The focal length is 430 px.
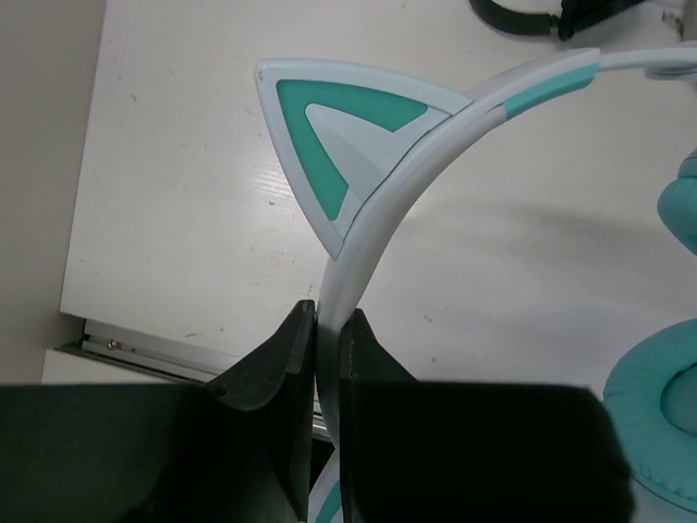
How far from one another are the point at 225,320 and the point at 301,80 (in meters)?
0.366

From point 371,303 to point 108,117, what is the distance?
33.6cm

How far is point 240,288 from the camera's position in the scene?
1.424ft

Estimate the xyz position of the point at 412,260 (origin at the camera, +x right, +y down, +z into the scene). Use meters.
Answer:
(0.061, -0.004, 0.410)

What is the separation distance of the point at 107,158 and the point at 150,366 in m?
0.226

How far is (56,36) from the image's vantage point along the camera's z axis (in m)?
0.393

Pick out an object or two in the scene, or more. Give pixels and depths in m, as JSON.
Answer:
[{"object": "round teal ear cushion", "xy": [653, 436], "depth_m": 0.153}, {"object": "pale mint headband", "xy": [436, 142], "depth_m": 0.109}, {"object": "triangular cat ear", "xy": [338, 142], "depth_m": 0.111}]

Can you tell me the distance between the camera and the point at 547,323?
0.397 meters

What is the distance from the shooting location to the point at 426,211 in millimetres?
406

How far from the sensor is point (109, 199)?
44.8 centimetres

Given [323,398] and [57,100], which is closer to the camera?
[323,398]

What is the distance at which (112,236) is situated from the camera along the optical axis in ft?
1.474

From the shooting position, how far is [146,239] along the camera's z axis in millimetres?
444

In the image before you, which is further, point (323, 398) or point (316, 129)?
point (323, 398)

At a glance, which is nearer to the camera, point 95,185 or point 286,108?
point 286,108

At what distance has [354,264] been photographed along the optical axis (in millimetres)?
125

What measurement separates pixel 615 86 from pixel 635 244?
0.143 metres

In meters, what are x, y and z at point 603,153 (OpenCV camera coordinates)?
(0.231, -0.102, 0.383)
